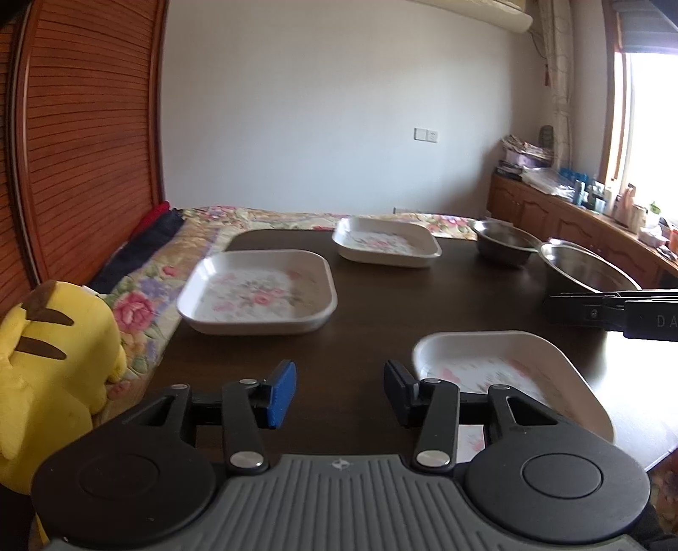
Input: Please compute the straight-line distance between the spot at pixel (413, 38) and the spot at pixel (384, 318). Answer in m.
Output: 2.2
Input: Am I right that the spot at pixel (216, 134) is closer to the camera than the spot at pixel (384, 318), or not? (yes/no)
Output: No.
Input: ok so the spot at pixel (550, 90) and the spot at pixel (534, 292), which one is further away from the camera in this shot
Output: spot at pixel (550, 90)
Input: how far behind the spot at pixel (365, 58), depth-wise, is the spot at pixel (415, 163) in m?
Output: 0.4
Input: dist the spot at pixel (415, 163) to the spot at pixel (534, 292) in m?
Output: 1.9
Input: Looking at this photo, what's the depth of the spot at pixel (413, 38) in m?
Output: 1.6
